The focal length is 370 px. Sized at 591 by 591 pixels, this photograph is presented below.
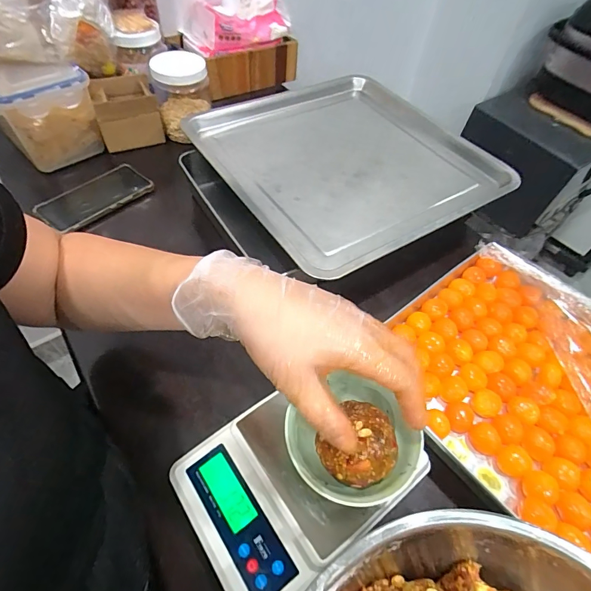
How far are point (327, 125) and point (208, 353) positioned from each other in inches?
18.20

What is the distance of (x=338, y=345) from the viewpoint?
23.1 centimetres

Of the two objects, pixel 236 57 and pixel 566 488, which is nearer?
pixel 566 488

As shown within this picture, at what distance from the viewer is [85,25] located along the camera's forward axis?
1.918 ft

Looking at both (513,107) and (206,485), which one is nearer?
(206,485)

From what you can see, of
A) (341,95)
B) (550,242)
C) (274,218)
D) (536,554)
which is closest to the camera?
(536,554)

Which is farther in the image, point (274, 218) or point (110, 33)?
point (110, 33)

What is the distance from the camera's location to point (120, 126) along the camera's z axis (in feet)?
2.09

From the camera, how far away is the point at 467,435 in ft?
1.32

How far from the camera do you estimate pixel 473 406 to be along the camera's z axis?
1.368 feet

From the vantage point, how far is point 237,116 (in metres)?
0.63

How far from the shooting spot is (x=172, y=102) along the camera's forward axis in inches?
28.16

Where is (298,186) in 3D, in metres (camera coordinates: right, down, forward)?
(0.004, -0.161, 0.549)

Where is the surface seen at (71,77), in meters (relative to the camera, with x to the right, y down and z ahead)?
(-0.346, -0.337, 0.575)

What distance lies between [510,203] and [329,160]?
2.758 ft

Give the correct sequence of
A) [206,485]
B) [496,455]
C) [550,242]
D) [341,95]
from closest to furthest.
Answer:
[206,485] → [496,455] → [341,95] → [550,242]

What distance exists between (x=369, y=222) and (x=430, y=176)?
157mm

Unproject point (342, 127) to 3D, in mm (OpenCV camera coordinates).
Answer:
(85, -300, 664)

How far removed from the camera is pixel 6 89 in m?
0.54

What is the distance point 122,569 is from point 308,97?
0.74m

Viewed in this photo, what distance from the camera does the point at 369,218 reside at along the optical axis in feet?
1.68

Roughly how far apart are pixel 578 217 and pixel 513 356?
4.569ft

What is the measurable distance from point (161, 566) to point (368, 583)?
0.589 ft
